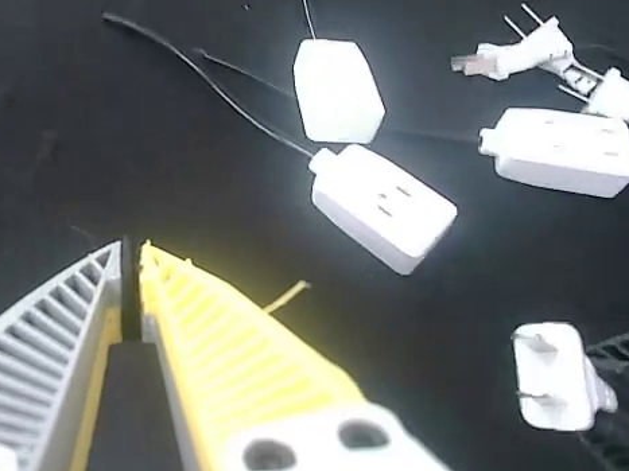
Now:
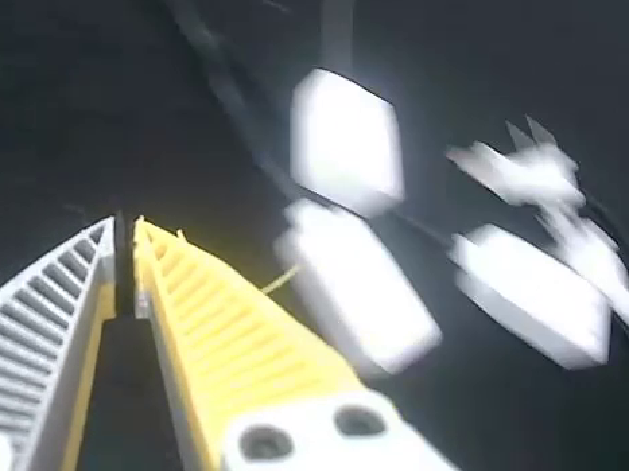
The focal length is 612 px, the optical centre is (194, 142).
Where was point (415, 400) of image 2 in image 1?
[479, 282]
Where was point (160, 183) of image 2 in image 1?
[196, 181]
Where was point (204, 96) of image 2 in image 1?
[211, 101]
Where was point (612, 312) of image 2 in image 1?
out of view
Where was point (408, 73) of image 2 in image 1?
[390, 12]
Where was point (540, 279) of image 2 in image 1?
[565, 138]
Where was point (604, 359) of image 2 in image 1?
out of view
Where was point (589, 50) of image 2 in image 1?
out of view
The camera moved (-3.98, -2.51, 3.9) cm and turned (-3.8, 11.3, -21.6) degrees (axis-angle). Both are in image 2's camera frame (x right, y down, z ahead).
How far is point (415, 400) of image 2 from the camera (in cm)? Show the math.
Same point in image 1: (479, 282)
Lens distortion: small
Without the rotation = (479, 282) rotated by (3.8, -11.3, 21.6) degrees = (285, 300)
Disparity in x = 285 − 415 = -130 px
Pixels from centre = 285 − 194 = 91 px
Depth = (focal length × move right − pixels from centre × move ahead) / disparity = (612 × (-3.98) − 91 × 3.9) / (-130) = (-2435.76 − 354.9) / (-130) = -2790.66 / (-130) = 21.5 cm
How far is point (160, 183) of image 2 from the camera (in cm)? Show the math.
Same point in image 1: (196, 181)
Lens distortion: small
Without the rotation = (196, 181) rotated by (3.8, -11.3, 21.6) degrees = (69, 117)
Disparity in x = 69 − 160 = -91 px
Pixels from centre = 69 − 194 = -125 px
Depth = (focal length × move right − pixels from centre × move ahead) / disparity = (612 × (-3.98) − (-125) × 3.9) / (-91) = (-2435.76 − (-487.5)) / (-91) = -1948.26 / (-91) = 21.4 cm
